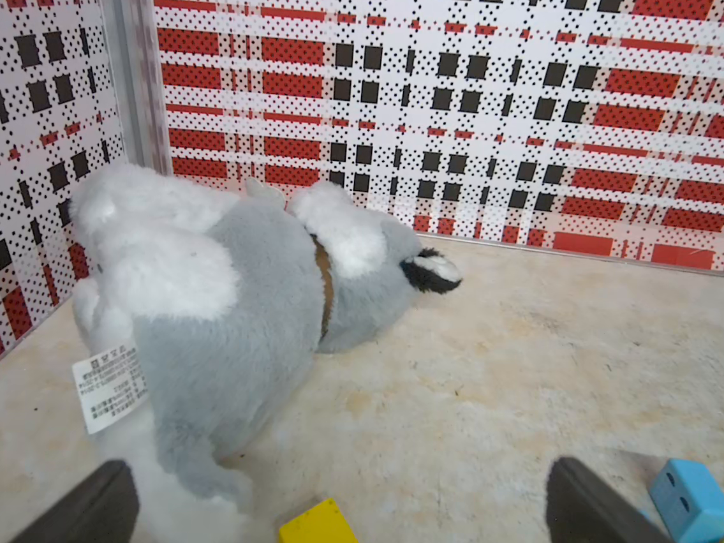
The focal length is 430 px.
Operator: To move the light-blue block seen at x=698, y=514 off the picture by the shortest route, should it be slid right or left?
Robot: Right
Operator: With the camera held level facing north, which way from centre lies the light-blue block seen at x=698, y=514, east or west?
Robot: East
